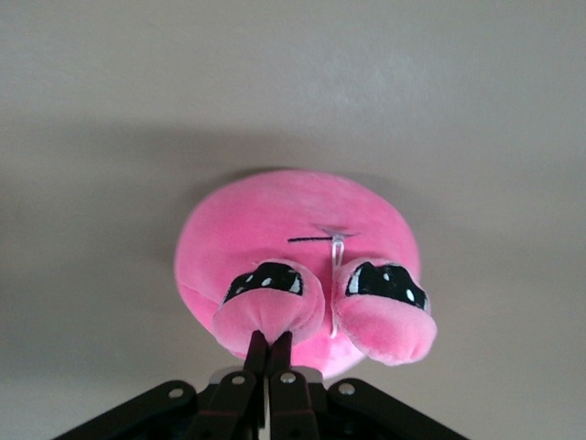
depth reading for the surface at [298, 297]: 16.3 centimeters
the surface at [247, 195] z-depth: 25.3 centimeters
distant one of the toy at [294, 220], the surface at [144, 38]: the surface at [144, 38]
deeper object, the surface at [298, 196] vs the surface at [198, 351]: the surface at [198, 351]
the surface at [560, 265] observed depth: 36.4 centimeters
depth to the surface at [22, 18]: 28.9 centimeters
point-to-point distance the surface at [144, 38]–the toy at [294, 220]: 20.9 centimeters
